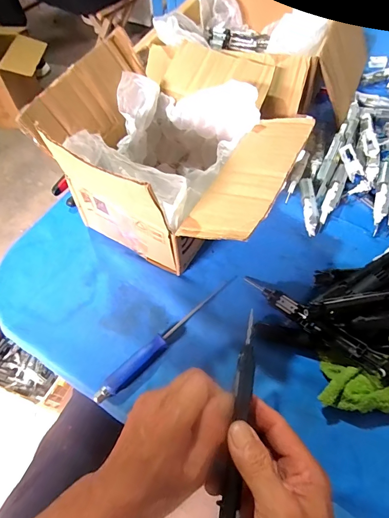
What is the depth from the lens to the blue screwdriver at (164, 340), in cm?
38.8
